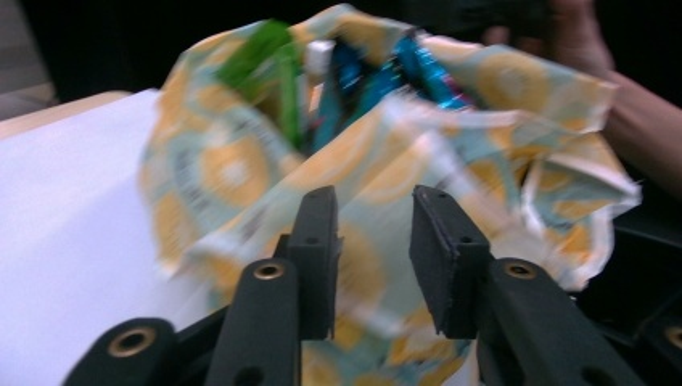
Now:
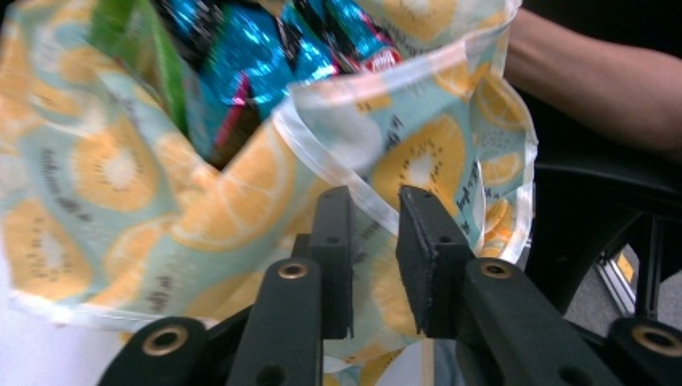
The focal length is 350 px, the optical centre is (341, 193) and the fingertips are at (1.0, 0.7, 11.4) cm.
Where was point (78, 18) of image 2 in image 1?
[218, 61]
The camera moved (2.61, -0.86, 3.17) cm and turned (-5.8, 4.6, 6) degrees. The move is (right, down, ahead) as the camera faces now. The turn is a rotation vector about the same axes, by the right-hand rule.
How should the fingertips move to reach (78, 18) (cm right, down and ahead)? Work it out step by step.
In image 1: (218, 61)
Lens distortion: small
Corrected for the turn = (218, 61) rotated by (5.8, -4.6, -6) degrees = (163, 30)
Parallax in x = 163 - 78 = 85 px
Pixels from centre = 163 - 341 = -178 px
Depth = (focal length * move right - pixels from centre * move ahead) / parallax = (350 * 2.61 - (-178) * 3.17) / 85 = (913.5 - (-564.26)) / 85 = 1477.76 / 85 = 17.4 cm
Right of the camera ≈ -13.2 cm
Down from the camera ≈ -8.8 cm
Offset = (right, down, depth) - fingertips = (-13.2, -8.8, 17.4) - (1.0, 0.7, 11.4) = (-14.2, -9.5, 6.0) cm
Between the fingers? no
